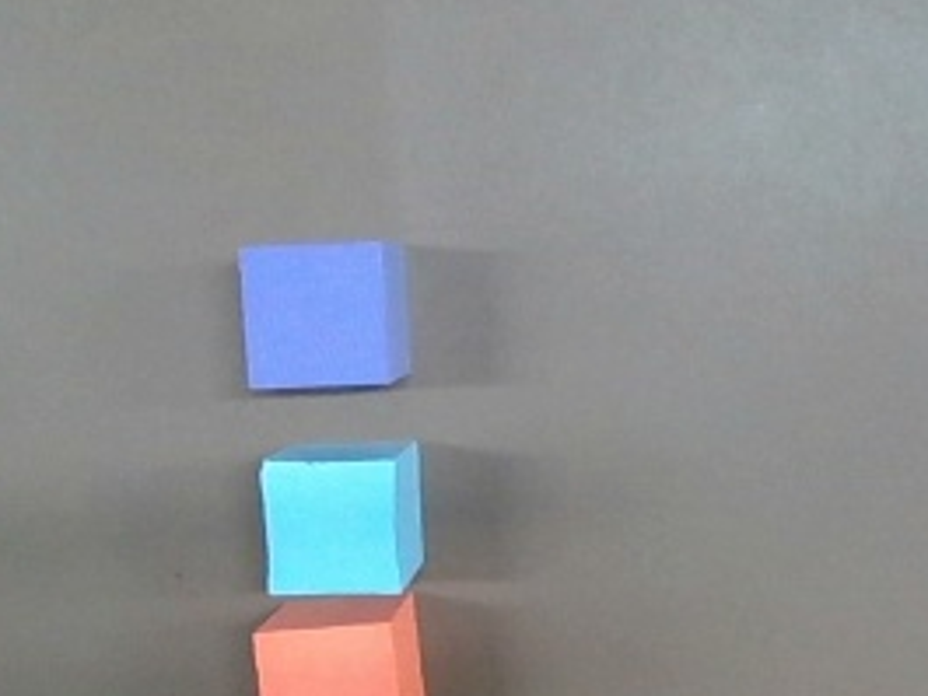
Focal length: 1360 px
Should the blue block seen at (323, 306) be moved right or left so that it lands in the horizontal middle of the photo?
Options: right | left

right

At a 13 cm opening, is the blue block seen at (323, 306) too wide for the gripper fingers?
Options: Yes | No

No

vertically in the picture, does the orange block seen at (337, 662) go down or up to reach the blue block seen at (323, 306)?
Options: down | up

up

